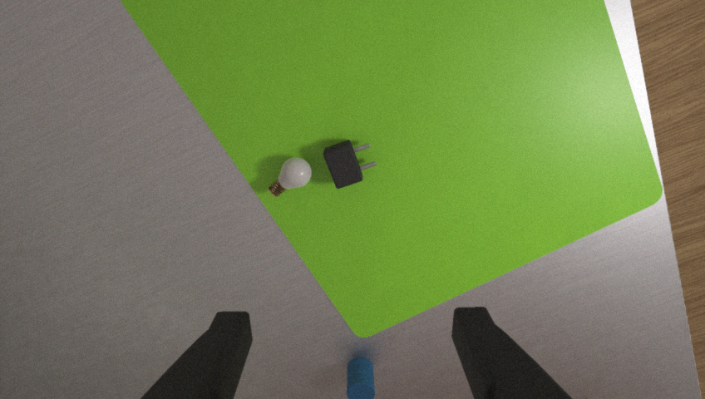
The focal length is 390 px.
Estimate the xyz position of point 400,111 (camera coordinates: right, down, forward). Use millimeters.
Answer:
(46, -84, 371)

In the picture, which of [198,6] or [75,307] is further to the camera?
[75,307]

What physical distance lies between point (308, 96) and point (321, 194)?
0.100 meters

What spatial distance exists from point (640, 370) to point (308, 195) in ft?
1.535

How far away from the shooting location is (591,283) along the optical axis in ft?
1.447

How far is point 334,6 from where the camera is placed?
1.114 feet

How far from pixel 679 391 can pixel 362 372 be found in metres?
0.412

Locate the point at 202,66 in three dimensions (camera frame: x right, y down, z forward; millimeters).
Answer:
(-138, -123, 357)

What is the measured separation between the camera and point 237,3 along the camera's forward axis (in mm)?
339

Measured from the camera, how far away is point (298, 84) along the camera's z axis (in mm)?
363

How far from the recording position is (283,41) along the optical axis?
350mm

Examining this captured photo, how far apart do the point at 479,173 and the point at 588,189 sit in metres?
0.115

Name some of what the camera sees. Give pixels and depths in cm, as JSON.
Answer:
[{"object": "cylinder", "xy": [360, 379], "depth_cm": 44.5}, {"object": "plug", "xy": [345, 163], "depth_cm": 36.5}, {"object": "bulb", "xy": [291, 176], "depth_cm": 36.4}]

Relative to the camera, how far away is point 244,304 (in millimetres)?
450

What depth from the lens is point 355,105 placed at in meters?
0.369

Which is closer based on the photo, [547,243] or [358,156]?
[358,156]

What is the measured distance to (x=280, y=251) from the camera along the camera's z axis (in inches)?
16.78

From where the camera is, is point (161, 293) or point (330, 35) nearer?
point (330, 35)
